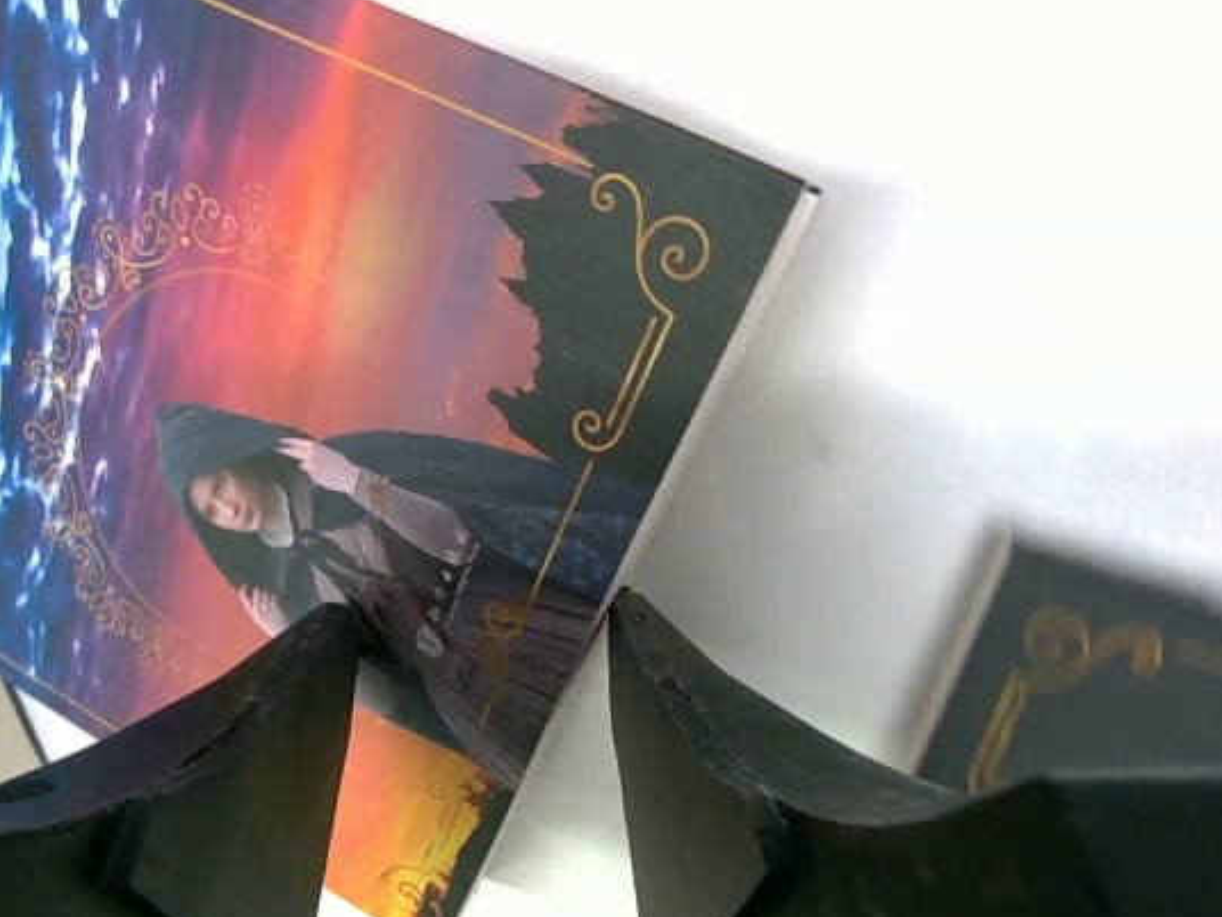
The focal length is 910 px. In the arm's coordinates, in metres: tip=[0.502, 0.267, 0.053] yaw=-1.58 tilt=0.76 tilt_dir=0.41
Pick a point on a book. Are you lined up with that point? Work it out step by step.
Book: at (226, 299)
Where the gripper would land if lowered straight down: (481, 616)
Gap right in the image ≈ -0.034 m
Gap up in the image ≈ 0.052 m
Image right, in the arm's axes = (cos(yaw), sin(yaw)) = (cos(-1.58), sin(-1.58)) = (-0.009, -1.000)
Image up, in the arm's axes = (-sin(yaw), cos(yaw)) = (1.000, -0.009)
Move = gap right * image right + gap up * image up = -0.034 * (-0.009, -1.000) + 0.052 * (1.000, -0.009) = (0.052, 0.034) m
New position = tip + move = (0.502, 0.267) + (0.052, 0.034) = (0.554, 0.301) m
Distance to move = sqrt(0.052^2 + 0.034^2) = 0.062 m
Lined up (within 0.02 m)? 0.062 >= 0.02, so no
